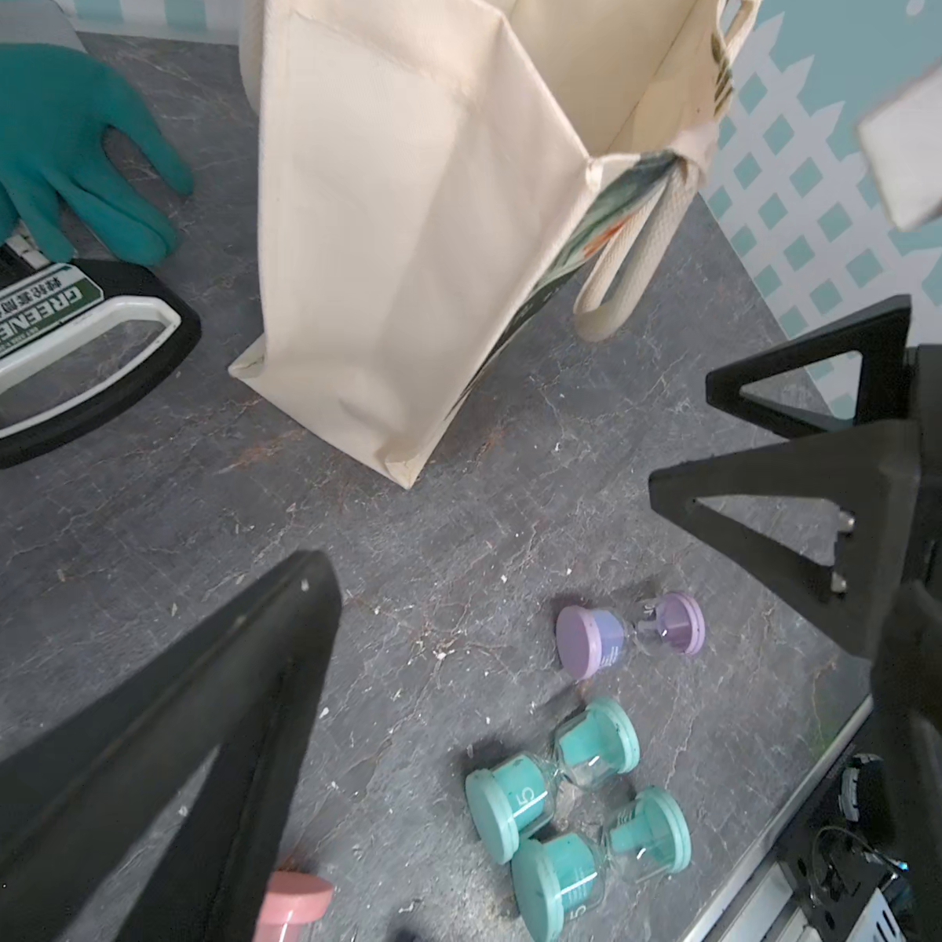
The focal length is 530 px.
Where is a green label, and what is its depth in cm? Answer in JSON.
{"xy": [9, 319], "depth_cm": 28.4}
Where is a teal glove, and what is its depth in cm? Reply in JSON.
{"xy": [30, 103], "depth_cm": 28.9}
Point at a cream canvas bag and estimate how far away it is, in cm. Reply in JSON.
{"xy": [485, 145], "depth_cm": 16.1}
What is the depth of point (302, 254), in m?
0.22
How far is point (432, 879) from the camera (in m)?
0.29
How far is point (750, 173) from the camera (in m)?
0.64
